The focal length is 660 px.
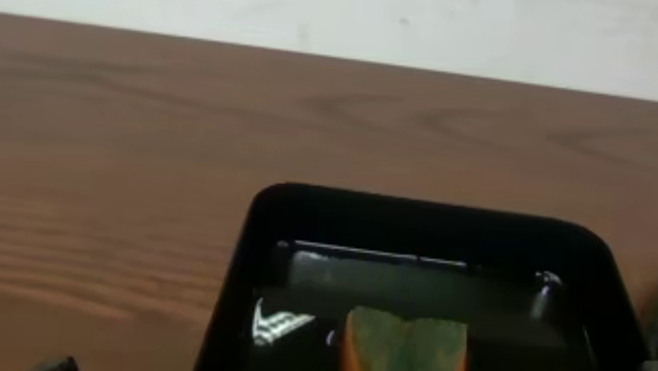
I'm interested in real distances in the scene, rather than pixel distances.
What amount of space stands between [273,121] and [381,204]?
16.8cm

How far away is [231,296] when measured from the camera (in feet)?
0.980

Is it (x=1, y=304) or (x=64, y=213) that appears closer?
(x=1, y=304)

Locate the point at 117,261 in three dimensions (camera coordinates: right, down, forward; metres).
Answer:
(-0.110, 0.040, 0.352)

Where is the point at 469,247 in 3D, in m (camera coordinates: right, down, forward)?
(0.077, 0.034, 0.361)

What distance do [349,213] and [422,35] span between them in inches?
11.27

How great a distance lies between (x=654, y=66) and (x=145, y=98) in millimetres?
445

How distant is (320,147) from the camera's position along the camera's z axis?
0.470 m

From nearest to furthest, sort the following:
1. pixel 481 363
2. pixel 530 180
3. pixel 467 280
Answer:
pixel 481 363, pixel 467 280, pixel 530 180

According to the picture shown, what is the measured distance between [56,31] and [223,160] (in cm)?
25.3

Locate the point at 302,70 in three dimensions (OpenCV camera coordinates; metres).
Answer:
(-0.023, -0.100, 0.571)

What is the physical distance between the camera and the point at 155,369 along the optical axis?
0.298 m

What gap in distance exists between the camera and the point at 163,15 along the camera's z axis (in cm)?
60.0

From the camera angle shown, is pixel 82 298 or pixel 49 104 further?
pixel 49 104

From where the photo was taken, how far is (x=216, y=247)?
0.371 meters

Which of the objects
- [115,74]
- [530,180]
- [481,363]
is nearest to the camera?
[481,363]

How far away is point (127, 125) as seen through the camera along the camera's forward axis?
468 mm

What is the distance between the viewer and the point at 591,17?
0.566 m

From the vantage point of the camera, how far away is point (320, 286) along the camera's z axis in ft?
1.138

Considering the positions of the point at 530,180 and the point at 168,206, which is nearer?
the point at 168,206

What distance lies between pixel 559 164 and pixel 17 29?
470 millimetres

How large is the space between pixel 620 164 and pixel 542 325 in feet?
0.690

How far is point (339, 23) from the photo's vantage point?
0.590 m
